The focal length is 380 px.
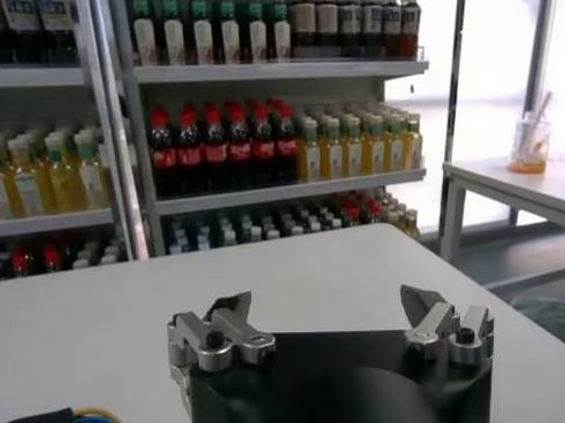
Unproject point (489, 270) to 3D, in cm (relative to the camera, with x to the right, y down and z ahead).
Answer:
(114.8, 32.8, 199.3)

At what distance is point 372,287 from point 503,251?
208.5 cm

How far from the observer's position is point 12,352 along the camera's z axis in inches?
16.70

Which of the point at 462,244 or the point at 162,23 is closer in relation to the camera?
the point at 162,23

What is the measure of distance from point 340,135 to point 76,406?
3.429ft

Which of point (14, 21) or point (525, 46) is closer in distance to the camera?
point (14, 21)

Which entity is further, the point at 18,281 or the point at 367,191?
the point at 367,191

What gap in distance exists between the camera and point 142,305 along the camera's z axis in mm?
490

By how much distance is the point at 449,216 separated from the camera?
3.855 ft

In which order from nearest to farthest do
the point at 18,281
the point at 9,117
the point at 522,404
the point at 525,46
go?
the point at 522,404 < the point at 18,281 < the point at 9,117 < the point at 525,46

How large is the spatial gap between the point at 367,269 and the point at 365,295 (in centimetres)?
6.9

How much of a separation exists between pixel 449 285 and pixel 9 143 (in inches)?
42.49

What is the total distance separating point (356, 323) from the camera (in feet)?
1.406

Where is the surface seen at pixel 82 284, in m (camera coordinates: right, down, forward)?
(-0.274, 0.101, 0.544)

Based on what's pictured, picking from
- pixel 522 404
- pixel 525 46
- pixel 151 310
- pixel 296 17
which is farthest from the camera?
pixel 525 46

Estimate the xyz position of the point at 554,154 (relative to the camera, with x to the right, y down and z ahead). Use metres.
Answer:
(0.920, -0.194, 1.200)

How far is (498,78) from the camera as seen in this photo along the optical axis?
2.053 m

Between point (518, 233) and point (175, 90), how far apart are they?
2.249 meters

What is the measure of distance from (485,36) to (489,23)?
0.216 feet

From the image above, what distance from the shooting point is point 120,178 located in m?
0.957

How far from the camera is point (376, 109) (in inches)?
52.59

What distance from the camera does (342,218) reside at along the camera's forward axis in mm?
1327

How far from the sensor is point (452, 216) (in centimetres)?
116.6
